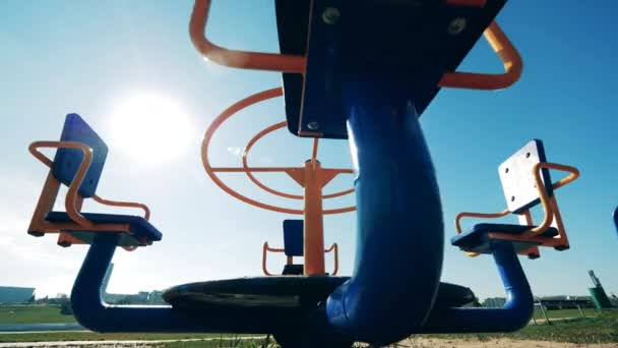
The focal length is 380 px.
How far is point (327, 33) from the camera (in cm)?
76.1
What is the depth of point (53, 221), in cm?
112.3
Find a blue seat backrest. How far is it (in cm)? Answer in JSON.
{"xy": [76, 155], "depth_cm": 127.1}
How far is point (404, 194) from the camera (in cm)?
70.7
